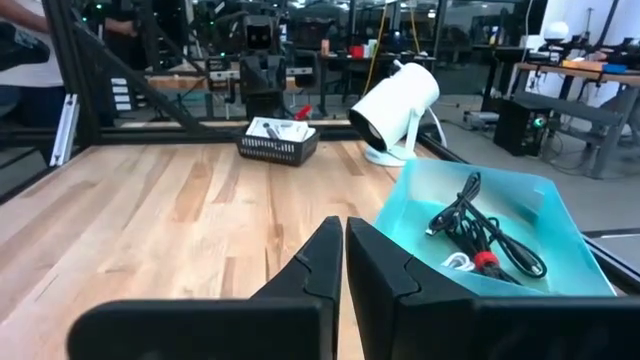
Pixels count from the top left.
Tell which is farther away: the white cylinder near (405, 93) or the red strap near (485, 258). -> The white cylinder is deeper.
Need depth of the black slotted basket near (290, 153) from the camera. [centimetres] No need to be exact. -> 59 centimetres from the camera.
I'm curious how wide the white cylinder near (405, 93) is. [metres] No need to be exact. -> Something like 0.09 metres.
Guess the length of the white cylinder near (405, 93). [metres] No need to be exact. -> Somewhere around 0.17 metres.
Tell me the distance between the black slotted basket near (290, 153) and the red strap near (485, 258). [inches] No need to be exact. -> Close to 14 inches.
